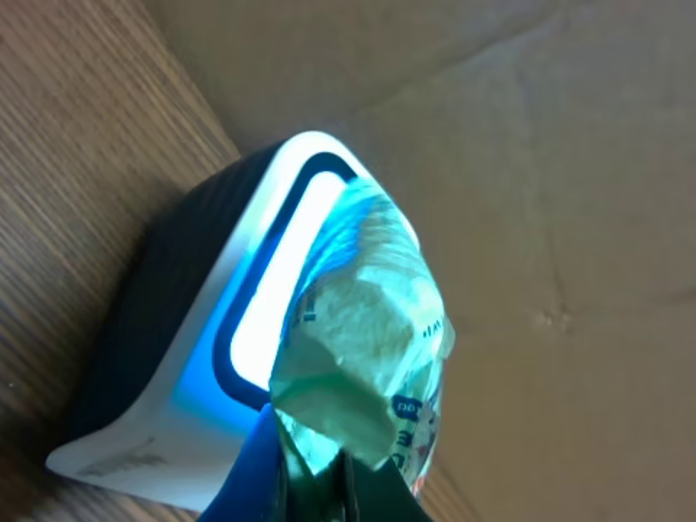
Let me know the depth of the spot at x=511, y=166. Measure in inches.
8.7 inches.
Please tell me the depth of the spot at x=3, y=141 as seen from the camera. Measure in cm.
15.7 centimeters.
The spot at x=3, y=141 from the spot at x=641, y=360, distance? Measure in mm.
307 millimeters.
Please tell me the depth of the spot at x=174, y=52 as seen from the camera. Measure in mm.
233 millimeters.
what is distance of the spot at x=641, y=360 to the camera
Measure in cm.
25.5 centimeters.
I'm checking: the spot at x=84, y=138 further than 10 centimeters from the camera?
Yes.
